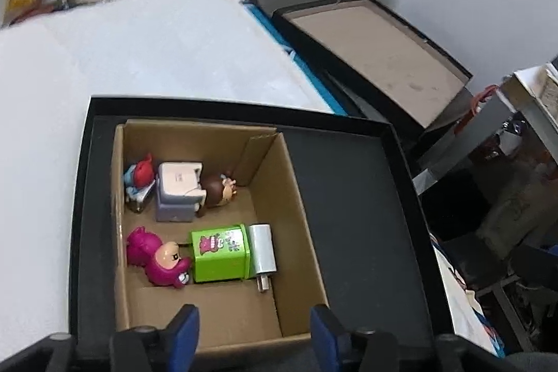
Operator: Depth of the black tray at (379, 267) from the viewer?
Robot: Approximately 45.2cm
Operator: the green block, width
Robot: Approximately 5.1cm
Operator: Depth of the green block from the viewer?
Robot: Approximately 33.8cm
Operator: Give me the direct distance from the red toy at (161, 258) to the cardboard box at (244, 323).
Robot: Approximately 9.9cm
